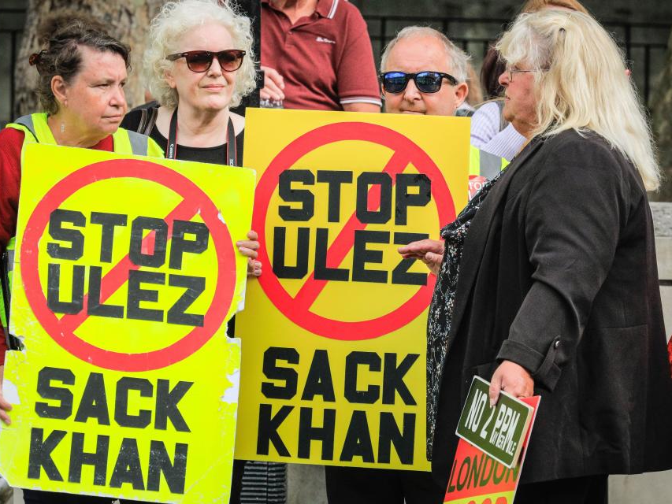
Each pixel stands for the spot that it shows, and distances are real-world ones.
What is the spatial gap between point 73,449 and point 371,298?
1213 mm

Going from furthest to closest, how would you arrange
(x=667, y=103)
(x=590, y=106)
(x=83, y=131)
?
(x=667, y=103) → (x=83, y=131) → (x=590, y=106)

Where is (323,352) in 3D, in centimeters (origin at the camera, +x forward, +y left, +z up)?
(777, 4, -32)

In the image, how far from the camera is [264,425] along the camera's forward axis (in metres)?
7.74

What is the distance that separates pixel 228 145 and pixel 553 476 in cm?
238

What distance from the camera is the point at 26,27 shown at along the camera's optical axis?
15.2m

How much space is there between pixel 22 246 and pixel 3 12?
54.8 ft

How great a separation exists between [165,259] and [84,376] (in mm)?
426

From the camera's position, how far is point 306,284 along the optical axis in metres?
7.80

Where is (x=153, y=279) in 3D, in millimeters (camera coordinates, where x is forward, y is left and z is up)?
(7204, 541, -80)

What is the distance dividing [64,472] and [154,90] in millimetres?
1625

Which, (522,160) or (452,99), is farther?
(452,99)

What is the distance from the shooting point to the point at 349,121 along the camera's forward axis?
7859 millimetres

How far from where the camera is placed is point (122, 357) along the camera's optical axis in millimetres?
7154

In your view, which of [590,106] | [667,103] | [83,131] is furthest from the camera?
[667,103]

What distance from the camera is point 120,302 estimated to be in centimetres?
719

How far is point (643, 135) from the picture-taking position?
6394 mm

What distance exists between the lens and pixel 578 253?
5938 millimetres

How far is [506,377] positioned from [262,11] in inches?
168

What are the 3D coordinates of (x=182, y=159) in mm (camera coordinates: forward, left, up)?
(7909, 499, 301)

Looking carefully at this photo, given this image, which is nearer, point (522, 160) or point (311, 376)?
point (522, 160)

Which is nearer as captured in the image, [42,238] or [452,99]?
[42,238]

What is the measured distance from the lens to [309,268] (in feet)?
25.6
